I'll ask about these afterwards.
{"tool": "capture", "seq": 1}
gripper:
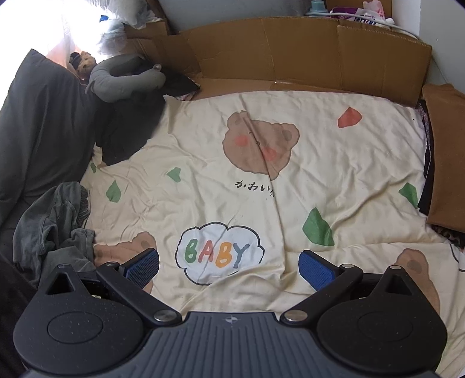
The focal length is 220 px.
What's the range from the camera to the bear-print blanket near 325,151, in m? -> 0.44 m
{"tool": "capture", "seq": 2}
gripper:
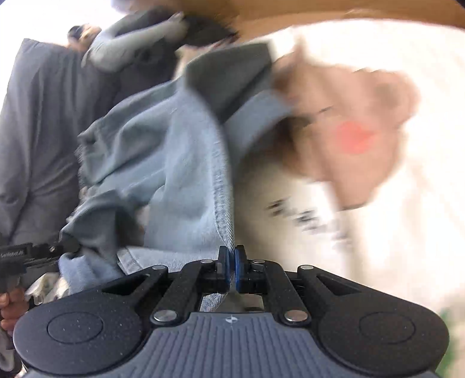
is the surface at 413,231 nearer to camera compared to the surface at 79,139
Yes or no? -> Yes
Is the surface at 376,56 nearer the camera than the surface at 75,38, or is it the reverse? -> The surface at 376,56
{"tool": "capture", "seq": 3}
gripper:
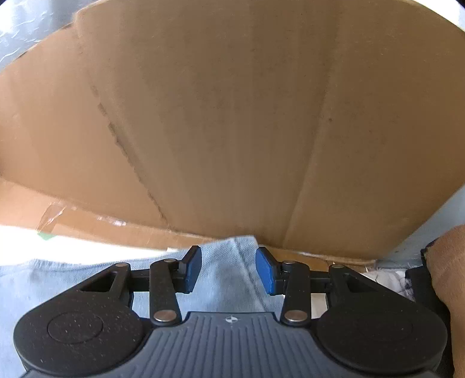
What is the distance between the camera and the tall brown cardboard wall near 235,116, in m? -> 0.09 m
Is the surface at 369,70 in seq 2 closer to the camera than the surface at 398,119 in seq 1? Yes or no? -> Yes
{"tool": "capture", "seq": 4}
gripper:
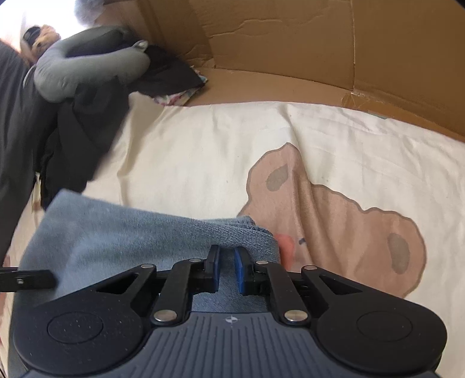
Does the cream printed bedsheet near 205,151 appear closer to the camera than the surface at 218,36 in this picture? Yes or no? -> Yes
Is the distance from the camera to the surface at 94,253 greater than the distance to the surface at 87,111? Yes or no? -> No
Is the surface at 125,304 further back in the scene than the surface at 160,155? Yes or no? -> No
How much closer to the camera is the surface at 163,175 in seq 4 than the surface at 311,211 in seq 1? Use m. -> 0.12 m
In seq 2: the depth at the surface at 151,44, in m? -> 0.39 m
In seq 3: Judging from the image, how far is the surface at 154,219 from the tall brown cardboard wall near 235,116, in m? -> 0.14 m
